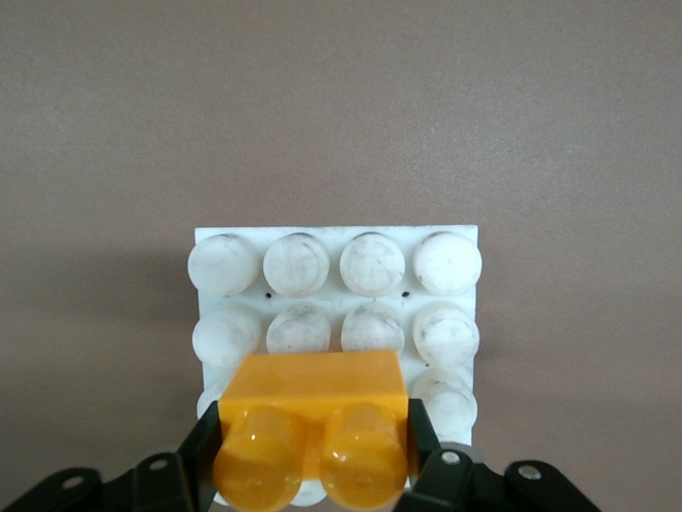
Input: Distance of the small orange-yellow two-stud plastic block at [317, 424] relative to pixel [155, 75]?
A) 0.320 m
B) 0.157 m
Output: B
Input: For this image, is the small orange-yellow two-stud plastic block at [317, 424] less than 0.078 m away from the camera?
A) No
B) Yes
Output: A
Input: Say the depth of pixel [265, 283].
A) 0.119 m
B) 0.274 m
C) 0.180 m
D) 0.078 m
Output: C
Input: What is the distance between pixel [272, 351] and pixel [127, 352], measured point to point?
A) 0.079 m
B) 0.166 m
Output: A
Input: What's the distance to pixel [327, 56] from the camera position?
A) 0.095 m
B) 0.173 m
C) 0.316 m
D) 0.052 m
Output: B
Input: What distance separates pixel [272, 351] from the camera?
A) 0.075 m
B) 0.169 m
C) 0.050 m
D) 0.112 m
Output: B
